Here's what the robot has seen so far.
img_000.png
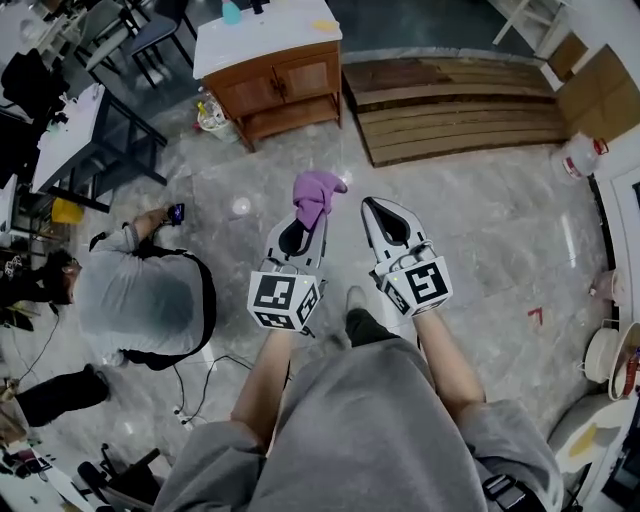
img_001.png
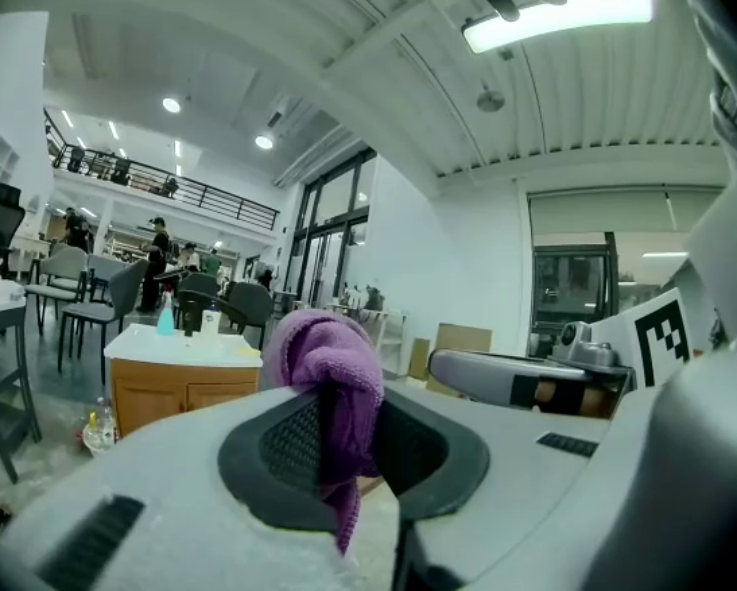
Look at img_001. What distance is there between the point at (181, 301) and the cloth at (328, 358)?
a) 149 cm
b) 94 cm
a
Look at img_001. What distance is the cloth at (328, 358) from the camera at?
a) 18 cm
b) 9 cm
b
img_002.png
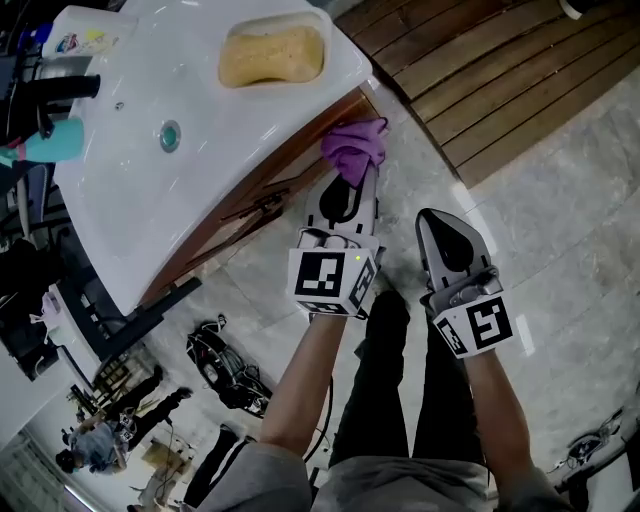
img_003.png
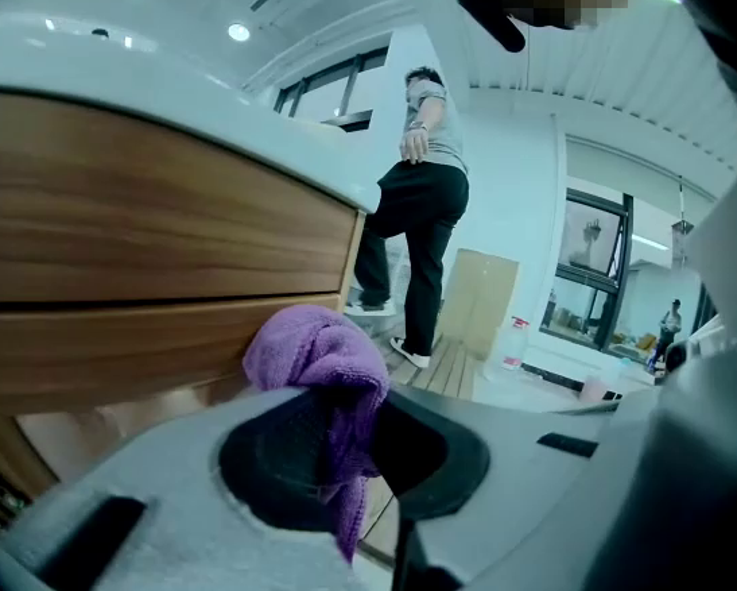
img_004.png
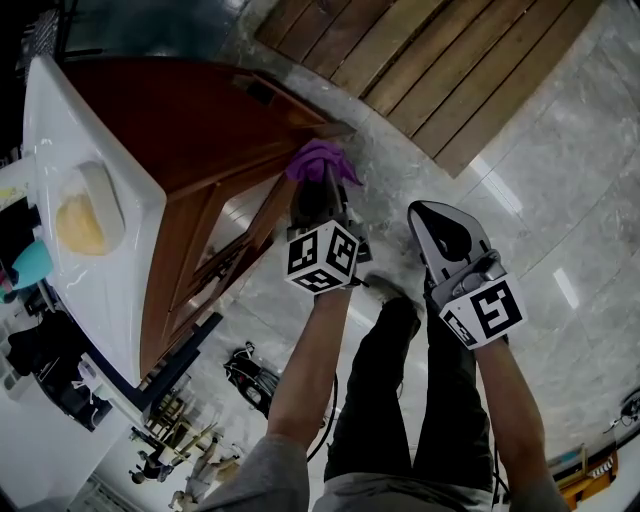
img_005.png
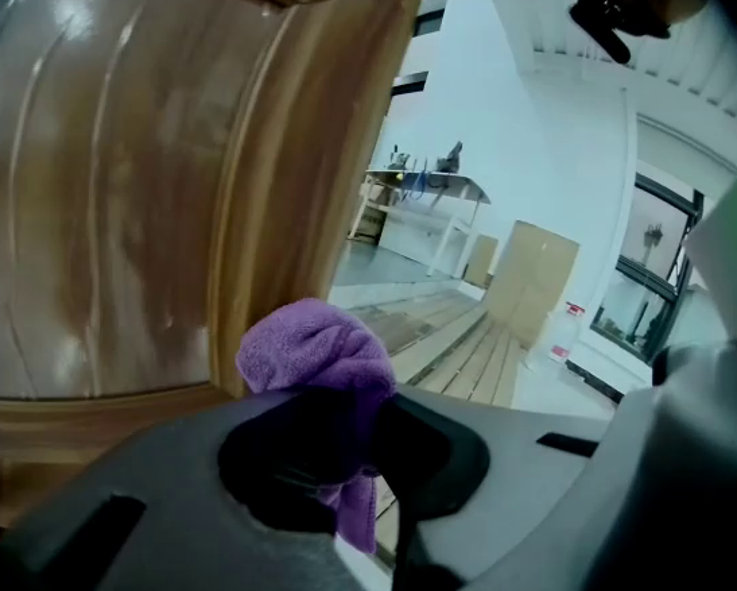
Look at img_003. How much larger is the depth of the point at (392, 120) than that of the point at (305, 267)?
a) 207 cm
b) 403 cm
a
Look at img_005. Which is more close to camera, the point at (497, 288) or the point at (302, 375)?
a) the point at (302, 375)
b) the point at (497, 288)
a
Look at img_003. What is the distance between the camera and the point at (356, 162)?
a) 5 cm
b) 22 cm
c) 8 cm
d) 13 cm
d
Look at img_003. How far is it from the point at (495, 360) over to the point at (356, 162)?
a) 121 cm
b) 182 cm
b
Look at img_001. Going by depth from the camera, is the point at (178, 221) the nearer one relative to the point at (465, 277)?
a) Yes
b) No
b
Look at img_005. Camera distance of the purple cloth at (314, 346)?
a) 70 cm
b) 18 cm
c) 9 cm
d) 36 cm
c
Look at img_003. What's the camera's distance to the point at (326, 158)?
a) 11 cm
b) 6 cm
a
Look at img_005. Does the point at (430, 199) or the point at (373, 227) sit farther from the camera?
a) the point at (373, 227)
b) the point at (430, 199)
a
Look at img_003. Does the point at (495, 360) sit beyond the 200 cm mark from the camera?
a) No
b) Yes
a
